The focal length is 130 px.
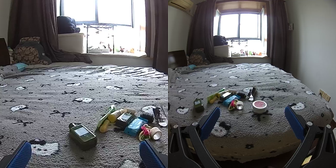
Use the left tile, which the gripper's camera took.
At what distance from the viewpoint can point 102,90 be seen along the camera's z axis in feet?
2.403

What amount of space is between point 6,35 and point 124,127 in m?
2.035

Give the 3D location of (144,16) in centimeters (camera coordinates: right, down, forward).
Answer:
(91.9, -108.7, 173.5)

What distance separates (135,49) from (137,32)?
345 millimetres

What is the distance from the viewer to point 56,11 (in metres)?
1.661

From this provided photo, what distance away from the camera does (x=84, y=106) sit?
56.0 centimetres

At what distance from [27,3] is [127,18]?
1.855m

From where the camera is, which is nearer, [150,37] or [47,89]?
[47,89]

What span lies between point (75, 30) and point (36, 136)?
188.1 cm

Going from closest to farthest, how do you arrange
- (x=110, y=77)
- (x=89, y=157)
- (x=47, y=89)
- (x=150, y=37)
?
(x=89, y=157), (x=47, y=89), (x=110, y=77), (x=150, y=37)

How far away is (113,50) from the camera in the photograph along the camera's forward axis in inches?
87.41

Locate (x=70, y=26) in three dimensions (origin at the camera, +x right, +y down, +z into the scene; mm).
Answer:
(-207, -875, 1871)

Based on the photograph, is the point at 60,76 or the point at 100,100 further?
the point at 60,76

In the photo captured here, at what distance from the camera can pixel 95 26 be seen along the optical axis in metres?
2.183

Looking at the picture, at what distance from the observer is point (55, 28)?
171.6 cm

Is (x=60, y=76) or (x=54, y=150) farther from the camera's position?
(x=60, y=76)

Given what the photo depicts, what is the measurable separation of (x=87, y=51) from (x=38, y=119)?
1.698 meters

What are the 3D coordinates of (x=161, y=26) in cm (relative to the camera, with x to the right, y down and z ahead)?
(108.6, -87.1, 155.7)

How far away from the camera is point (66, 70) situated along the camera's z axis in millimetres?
1328

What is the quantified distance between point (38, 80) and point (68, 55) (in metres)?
0.921

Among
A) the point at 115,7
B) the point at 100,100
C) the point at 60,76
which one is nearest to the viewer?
the point at 100,100

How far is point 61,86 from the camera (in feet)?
2.710

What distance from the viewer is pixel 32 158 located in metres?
0.279
